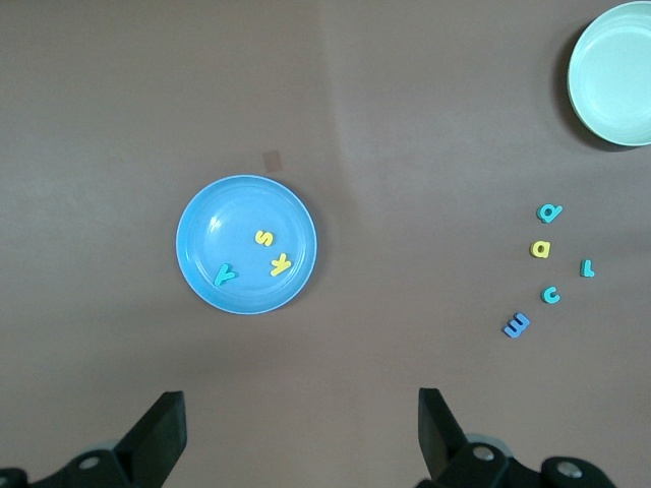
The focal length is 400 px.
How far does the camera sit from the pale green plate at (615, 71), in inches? 22.2 in, roughly.
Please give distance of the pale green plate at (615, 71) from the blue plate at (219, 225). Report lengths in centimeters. About 61.3 cm, straight-line.
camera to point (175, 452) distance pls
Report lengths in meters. The camera is 0.141 m from point (175, 452).
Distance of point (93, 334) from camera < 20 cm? no
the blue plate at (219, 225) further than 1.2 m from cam no
